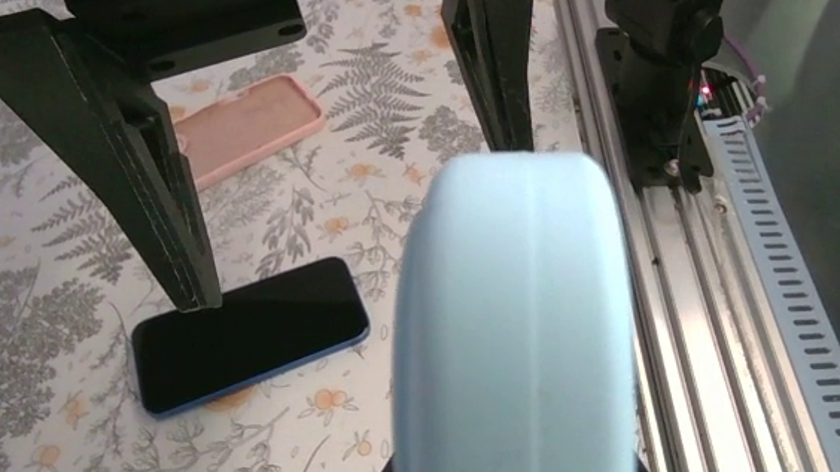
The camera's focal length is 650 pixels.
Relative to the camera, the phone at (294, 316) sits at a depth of 439 mm.
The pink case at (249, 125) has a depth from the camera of 554 mm.
